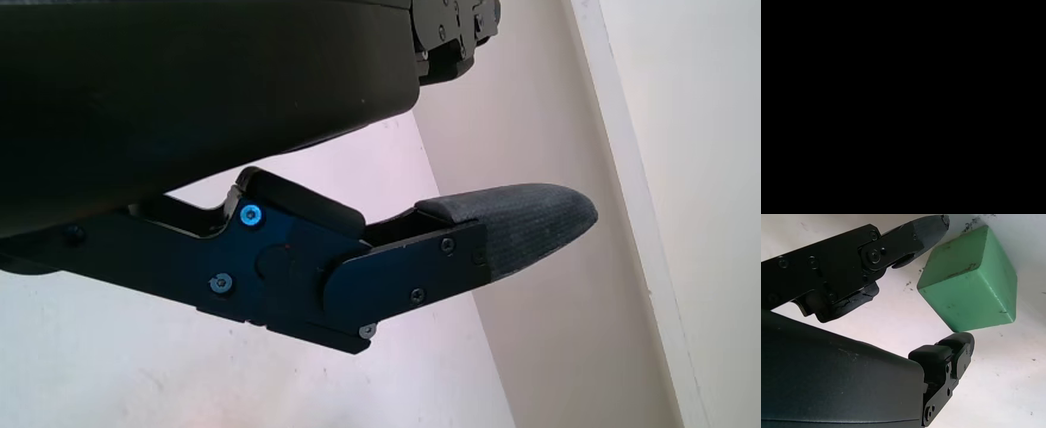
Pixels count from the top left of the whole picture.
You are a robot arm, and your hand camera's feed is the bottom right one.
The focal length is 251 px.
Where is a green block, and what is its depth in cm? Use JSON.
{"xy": [970, 279], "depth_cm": 14.6}
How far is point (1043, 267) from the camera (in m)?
0.177
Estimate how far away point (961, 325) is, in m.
0.177
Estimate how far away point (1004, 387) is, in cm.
31.6
